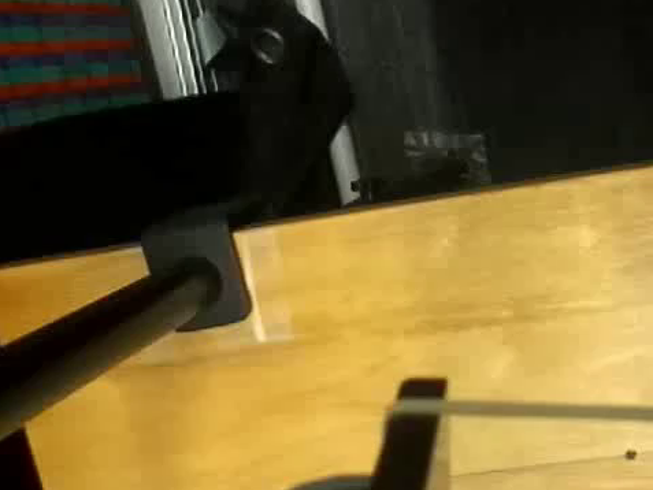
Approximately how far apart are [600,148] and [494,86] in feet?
0.562

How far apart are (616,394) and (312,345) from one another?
6.16 inches

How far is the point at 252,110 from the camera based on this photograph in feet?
4.734

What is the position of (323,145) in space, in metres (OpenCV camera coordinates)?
(-0.001, -0.138, 1.431)

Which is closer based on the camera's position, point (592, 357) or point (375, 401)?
point (592, 357)

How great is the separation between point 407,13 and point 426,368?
3.230ft

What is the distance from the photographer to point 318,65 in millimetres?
1419

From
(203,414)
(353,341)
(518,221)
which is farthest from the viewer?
(203,414)

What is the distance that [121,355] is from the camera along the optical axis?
44.0cm

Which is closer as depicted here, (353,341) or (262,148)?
(353,341)

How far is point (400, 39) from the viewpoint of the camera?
1.422m

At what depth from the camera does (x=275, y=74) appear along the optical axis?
143.3 cm

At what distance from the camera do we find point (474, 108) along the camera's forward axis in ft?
4.631

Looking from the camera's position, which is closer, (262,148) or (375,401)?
(375,401)

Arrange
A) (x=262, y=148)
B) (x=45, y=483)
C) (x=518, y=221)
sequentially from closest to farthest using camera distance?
(x=518, y=221) → (x=45, y=483) → (x=262, y=148)

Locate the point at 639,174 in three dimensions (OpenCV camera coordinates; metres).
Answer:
(0.146, -0.034, 0.455)

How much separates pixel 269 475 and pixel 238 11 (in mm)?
1018

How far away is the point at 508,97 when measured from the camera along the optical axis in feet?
4.571

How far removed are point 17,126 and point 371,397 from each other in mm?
676

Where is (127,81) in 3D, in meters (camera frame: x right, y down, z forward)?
(-0.240, -0.203, 1.333)

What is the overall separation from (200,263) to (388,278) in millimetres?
93

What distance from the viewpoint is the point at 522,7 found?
1.359 m

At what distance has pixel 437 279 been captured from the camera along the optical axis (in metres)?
0.496
